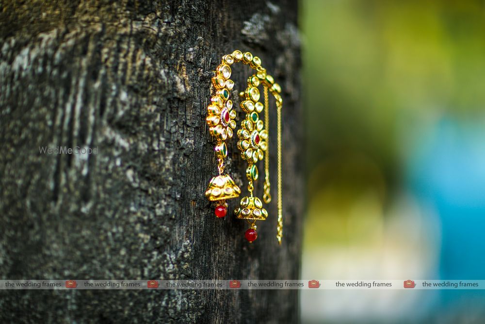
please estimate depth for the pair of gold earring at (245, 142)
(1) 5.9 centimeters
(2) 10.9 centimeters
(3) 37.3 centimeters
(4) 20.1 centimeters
3

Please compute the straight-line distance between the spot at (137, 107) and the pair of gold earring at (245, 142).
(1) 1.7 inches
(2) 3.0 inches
2

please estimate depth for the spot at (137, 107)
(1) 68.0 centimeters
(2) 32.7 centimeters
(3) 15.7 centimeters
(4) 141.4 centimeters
2

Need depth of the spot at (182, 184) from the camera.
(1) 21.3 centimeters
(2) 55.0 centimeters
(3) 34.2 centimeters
3

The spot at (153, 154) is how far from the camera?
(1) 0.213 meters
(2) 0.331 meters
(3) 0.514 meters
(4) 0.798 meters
2

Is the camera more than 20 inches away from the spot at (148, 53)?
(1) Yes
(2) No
2

